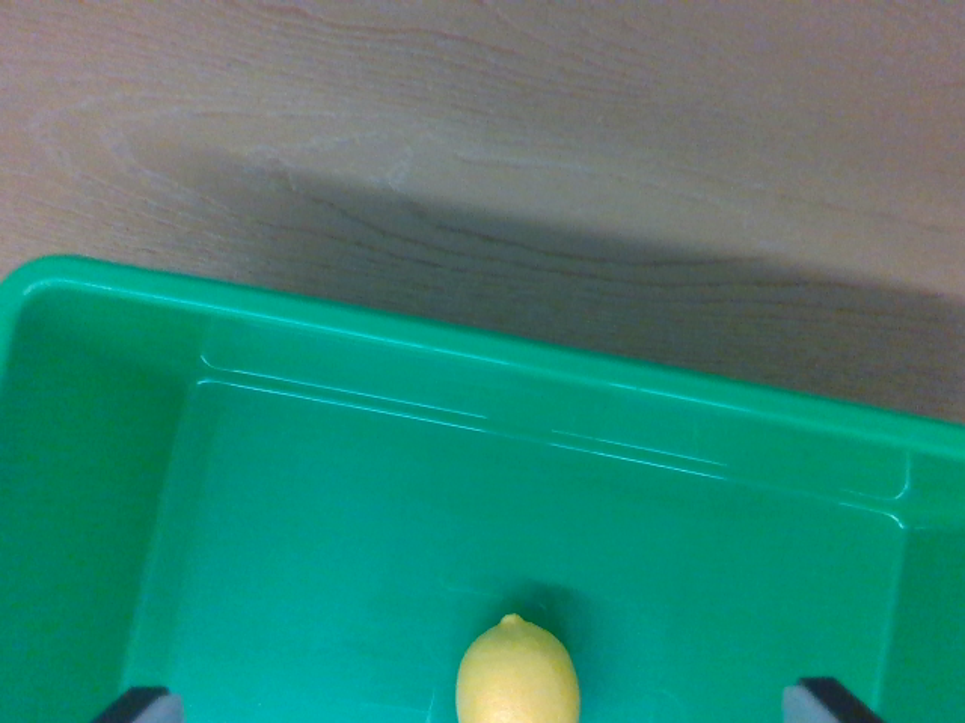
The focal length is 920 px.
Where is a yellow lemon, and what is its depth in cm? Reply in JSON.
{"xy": [517, 677], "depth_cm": 38.4}
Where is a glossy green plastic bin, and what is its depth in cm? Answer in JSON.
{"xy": [276, 500], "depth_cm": 43.8}
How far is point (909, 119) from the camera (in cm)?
45.0
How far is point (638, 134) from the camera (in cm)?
45.0
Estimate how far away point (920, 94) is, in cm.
45.1
